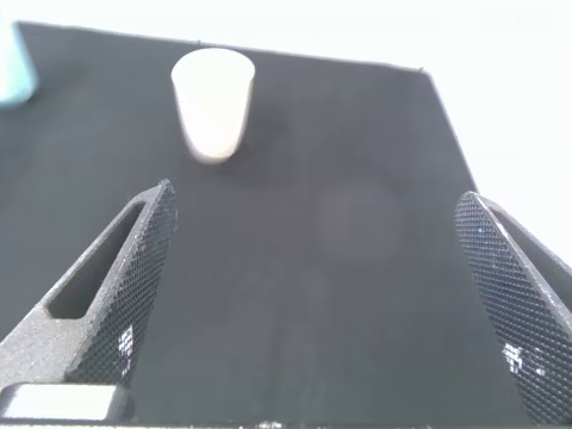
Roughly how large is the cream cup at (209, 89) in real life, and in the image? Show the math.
Physical size ≈ 12.7 cm
Edge pixels: (198, 160), (217, 47)
Apparent size = √((217 - 198)² + (160 - 47)²) = 115 px
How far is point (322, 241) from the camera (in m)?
0.40
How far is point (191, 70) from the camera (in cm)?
41.4
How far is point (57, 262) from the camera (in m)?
0.35
